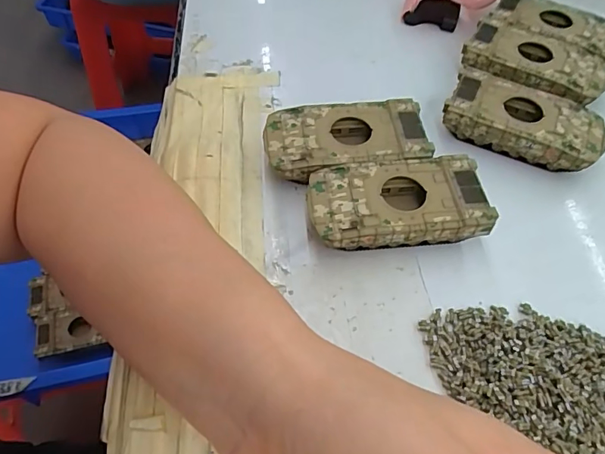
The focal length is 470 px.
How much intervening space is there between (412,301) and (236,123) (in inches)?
6.49

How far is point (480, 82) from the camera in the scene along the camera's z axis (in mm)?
313

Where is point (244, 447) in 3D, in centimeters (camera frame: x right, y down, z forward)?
(-1.7, 6.4, 13.7)

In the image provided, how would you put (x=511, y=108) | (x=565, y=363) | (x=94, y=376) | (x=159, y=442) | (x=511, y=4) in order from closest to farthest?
1. (x=159, y=442)
2. (x=565, y=363)
3. (x=511, y=108)
4. (x=511, y=4)
5. (x=94, y=376)

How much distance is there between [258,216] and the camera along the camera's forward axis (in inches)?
11.03

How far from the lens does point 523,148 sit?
0.296 metres

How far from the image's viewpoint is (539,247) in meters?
0.271

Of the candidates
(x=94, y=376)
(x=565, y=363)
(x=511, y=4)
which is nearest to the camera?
(x=565, y=363)

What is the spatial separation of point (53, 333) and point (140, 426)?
0.369m

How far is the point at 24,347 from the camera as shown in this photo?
0.600 metres

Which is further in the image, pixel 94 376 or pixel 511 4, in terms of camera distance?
pixel 94 376

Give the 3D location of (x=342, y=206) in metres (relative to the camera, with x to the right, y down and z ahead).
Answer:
(0.022, -0.011, 0.258)

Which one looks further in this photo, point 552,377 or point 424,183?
point 424,183

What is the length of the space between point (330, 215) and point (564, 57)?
0.721ft

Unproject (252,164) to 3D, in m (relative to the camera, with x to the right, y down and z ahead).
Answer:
(-0.032, -0.040, 0.299)

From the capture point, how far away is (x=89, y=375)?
0.450 m

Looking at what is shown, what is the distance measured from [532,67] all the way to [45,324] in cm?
52.9

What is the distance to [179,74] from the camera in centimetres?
34.9

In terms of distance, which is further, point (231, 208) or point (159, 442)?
point (231, 208)

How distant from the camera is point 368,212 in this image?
10.02 inches

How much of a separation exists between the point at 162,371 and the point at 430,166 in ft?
0.608

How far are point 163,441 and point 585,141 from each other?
0.289m

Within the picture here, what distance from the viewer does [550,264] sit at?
26.7cm
